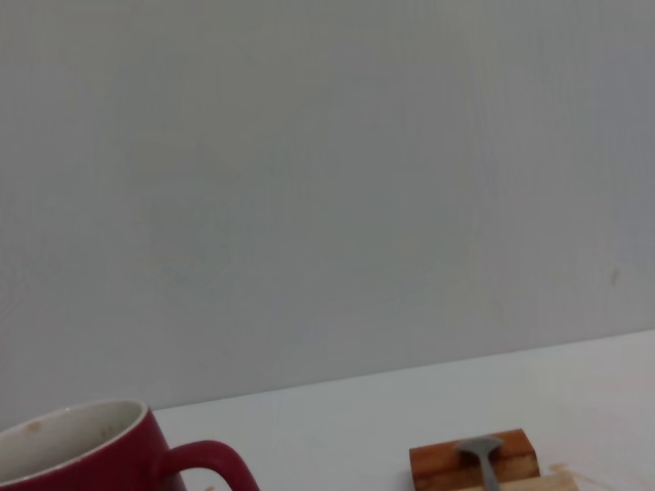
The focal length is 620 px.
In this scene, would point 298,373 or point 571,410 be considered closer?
point 571,410

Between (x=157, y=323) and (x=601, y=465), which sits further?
(x=157, y=323)

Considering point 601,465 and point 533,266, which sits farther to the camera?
point 533,266

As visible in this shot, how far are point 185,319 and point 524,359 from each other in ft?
0.892

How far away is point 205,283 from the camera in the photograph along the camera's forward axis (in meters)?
0.506

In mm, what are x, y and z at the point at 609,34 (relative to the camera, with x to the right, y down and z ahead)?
(186, -144, 424)

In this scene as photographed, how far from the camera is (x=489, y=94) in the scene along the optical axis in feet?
1.453

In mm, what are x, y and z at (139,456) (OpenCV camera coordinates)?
(-75, 81, 240)

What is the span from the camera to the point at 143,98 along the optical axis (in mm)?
471

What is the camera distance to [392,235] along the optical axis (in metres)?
0.477

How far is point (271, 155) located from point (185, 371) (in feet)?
0.660

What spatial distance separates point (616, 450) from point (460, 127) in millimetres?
239

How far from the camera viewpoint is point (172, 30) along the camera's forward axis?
17.94 inches

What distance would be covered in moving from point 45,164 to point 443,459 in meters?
0.379

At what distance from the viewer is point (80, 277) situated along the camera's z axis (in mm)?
517

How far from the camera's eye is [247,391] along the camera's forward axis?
20.79 inches

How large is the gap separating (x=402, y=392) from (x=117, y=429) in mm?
228

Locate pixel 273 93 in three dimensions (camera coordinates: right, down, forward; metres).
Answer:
(-0.045, -0.114, 0.460)

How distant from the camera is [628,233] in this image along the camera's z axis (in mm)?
457

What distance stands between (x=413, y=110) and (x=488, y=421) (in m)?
0.221

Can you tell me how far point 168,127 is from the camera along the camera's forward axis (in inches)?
18.70
